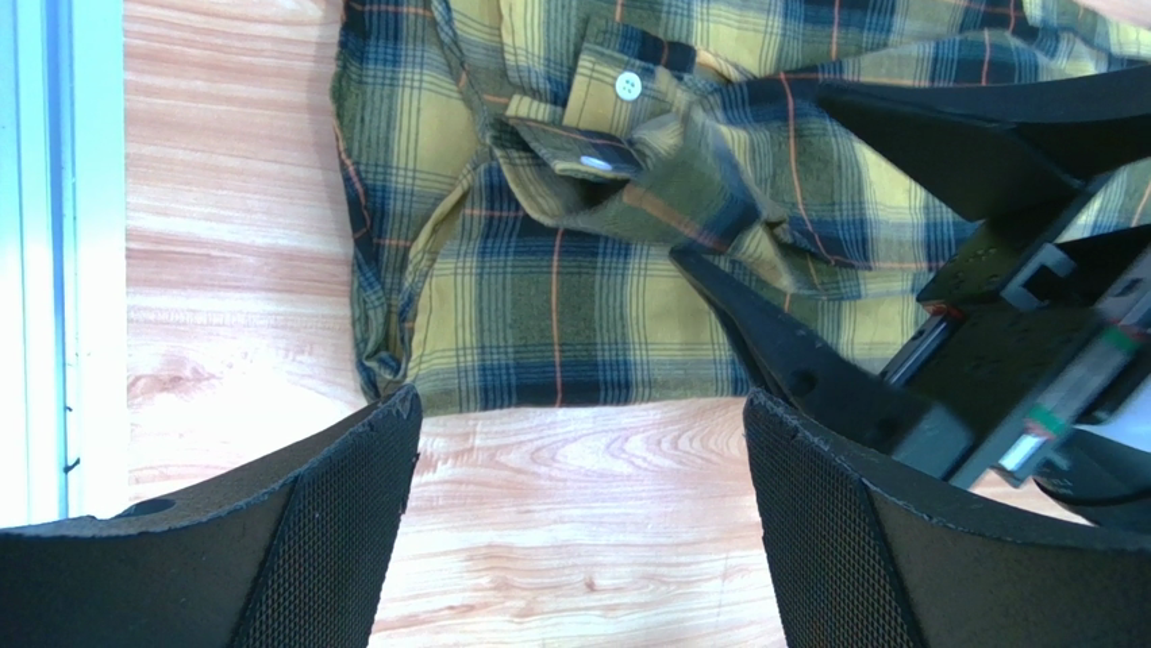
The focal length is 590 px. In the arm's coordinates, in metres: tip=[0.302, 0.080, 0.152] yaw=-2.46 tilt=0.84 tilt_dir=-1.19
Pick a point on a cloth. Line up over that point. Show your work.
Cloth: at (532, 182)
Where the gripper would land: (492, 342)
Error right in the picture ≈ 0.013 m
Error up in the picture ≈ 0.073 m
Picture right, in the arm's axes = (cos(yaw), sin(yaw)) = (cos(-2.46), sin(-2.46)) = (-0.777, -0.630)
Picture up, in the arm's axes = (-sin(yaw), cos(yaw)) = (0.630, -0.777)
Move = error right × picture right + error up × picture up = 0.013 × (-0.777, -0.630) + 0.073 × (0.630, -0.777) = (0.036, -0.065) m
Goal = tip + move = (0.302, 0.080) + (0.036, -0.065) = (0.338, 0.015) m
Length of the move = √(0.036² + (-0.065)²) = 0.074 m
Lined up to begin with (within 0.02 m)? 0.074 ≥ 0.02, so no
